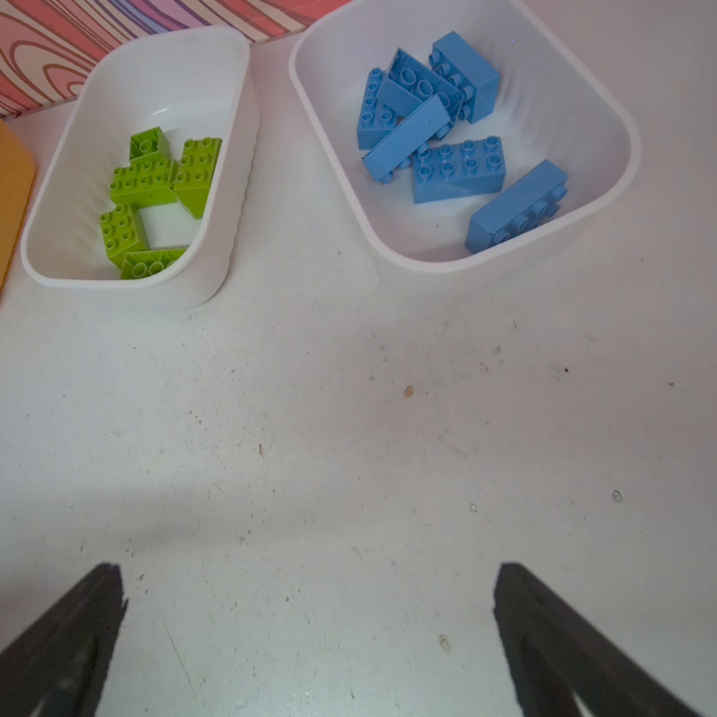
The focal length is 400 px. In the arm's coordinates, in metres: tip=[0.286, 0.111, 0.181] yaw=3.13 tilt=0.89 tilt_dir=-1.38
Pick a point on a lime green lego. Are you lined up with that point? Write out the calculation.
Lime green lego: pixel (201, 150)
Going straight down, the gripper lands at: (368, 556)
Offset right in the image: about -0.112 m
Offset up in the image: about 0.287 m
Image right, in the arm's axes = (cos(yaw), sin(yaw)) = (cos(3.13), sin(3.13)) = (-1.000, 0.012)
Image up, in the arm's axes = (-sin(yaw), cos(yaw)) = (-0.012, -1.000)
Move = offset right * image right + offset up * image up = -0.112 * (-1.000, 0.012) + 0.287 * (-0.012, -1.000) = (0.109, -0.288) m
Target = tip + move = (0.286, 0.111) + (0.109, -0.288) = (0.395, -0.177) m
Length of the move = sqrt(0.109^2 + (-0.288)^2) = 0.308 m
Lined up (within 0.02 m)? 0.308 >= 0.02, so no
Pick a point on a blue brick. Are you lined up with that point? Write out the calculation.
Blue brick: pixel (523, 205)
Going straight down, the gripper lands at: (368, 556)
Offset right in the image: about 0.118 m
Offset up in the image: about 0.196 m
Image right, in the arm's axes = (cos(yaw), sin(yaw)) = (cos(3.13), sin(3.13)) = (-1.000, 0.012)
Image up, in the arm's axes = (-sin(yaw), cos(yaw)) = (-0.012, -1.000)
Move = offset right * image right + offset up * image up = 0.118 * (-1.000, 0.012) + 0.196 * (-0.012, -1.000) = (-0.120, -0.195) m
Target = tip + move = (0.286, 0.111) + (-0.120, -0.195) = (0.166, -0.084) m
Length of the move = sqrt((-0.120)^2 + (-0.195)^2) = 0.229 m
Lined up (within 0.02 m)? 0.229 >= 0.02, so no
